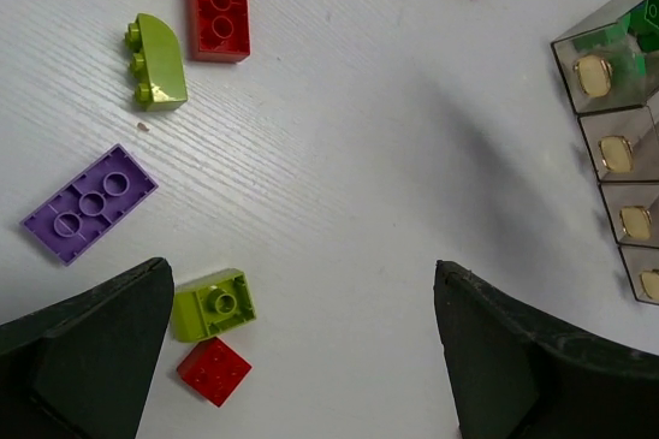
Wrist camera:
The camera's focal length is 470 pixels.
> If the robot collected items in top-down order as shown in the photo, which of the green brick located at (211, 306) or the purple brick located at (108, 189) would be collected earlier?
the purple brick
> Of the purple brick located at (108, 189) or the green brick located at (211, 306), which would a right-moving sweep hit last?
the green brick
> If the image's left-right axis were kept as is, which side of the green brick located at (211, 306) would the purple brick located at (108, 189) be on: left or right?
left
> Which of the purple brick located at (108, 189) or the green brick located at (211, 306) leaves more empty space between itself and the bottom of the image?
the purple brick
